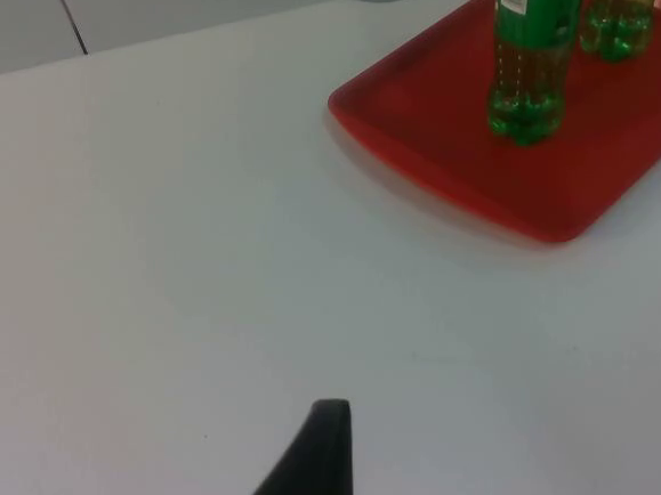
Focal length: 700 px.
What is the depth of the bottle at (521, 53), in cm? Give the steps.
Real span ≈ 5.5 cm
Opposite edges: (495, 52), (570, 57)
Span in the image = √((570 - 495)² + (57 - 52)²) = 75 px
Distance from the camera = focal length × real span / span in the image = 700 × 5.5 / 75 = 51.3 cm
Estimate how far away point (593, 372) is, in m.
0.443
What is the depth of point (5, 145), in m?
0.626
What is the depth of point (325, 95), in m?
0.646
